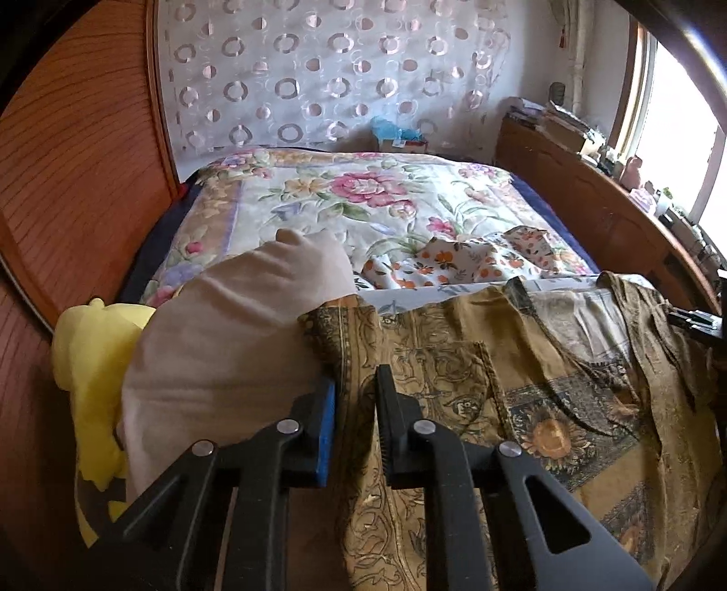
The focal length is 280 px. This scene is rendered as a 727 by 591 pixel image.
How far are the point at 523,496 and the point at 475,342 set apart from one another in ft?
0.47

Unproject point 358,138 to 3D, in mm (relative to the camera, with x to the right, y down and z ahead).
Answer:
(10, -1076, 1584)

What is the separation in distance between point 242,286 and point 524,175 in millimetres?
2023

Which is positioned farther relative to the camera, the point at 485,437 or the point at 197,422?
the point at 485,437

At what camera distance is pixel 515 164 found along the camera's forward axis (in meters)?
1.58

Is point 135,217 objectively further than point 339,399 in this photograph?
Yes

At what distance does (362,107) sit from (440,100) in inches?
20.85

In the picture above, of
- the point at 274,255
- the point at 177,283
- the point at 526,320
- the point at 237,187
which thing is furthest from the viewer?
the point at 237,187

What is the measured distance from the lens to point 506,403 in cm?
15.3

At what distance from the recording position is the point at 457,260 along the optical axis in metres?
0.59

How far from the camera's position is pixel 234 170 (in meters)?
0.85

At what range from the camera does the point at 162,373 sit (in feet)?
0.41

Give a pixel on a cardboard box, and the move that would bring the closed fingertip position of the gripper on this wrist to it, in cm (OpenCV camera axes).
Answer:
(405,143), offset (28.6, -99.1, 131.5)

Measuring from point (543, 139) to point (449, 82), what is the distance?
0.71 meters

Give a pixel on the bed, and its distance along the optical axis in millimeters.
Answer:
(318, 200), 776 millimeters

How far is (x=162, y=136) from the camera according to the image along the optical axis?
615 mm

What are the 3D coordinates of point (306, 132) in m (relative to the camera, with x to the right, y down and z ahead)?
(-0.316, -1.080, 1.492)

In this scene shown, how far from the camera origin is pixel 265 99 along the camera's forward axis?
126.9 cm

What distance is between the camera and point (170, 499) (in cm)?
4.5
